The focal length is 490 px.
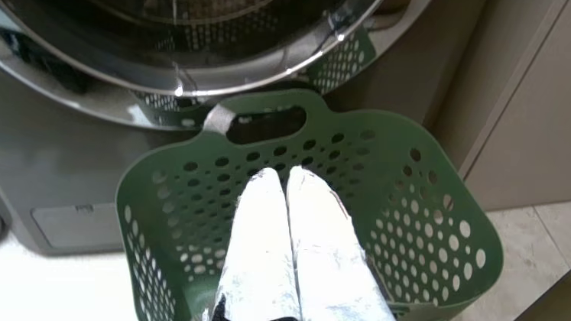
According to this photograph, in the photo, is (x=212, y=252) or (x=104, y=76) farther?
(x=212, y=252)

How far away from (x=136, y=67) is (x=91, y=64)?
48 mm

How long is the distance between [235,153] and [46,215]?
0.326 meters

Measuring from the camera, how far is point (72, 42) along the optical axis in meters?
0.497

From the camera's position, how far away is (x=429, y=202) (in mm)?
641

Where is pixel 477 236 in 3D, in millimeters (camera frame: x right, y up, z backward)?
(217, -88, -575)

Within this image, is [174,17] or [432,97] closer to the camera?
[174,17]

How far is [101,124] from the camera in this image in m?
0.586

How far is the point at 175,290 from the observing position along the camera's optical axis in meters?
0.732

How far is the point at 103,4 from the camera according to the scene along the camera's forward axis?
0.479 m

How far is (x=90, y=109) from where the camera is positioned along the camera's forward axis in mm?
553

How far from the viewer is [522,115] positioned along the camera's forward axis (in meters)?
0.735

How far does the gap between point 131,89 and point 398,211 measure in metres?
0.395

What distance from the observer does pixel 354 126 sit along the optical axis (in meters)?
0.651

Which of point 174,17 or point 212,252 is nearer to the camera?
point 174,17

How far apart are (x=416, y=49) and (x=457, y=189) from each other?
17.3 centimetres

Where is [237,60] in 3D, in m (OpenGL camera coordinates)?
(-0.055, 0.111, -0.560)
